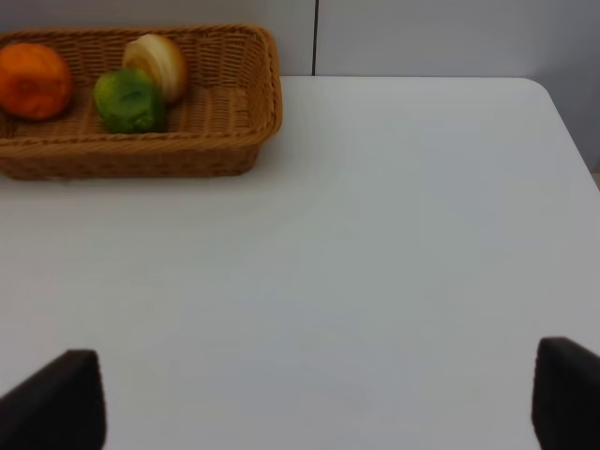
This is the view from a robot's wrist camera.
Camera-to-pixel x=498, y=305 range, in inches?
18.0 in
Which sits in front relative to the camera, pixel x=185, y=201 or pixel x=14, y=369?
pixel x=14, y=369
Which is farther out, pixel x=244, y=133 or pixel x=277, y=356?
pixel x=244, y=133
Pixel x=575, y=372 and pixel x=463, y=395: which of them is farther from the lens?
pixel x=463, y=395
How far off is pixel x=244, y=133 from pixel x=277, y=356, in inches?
7.7 in
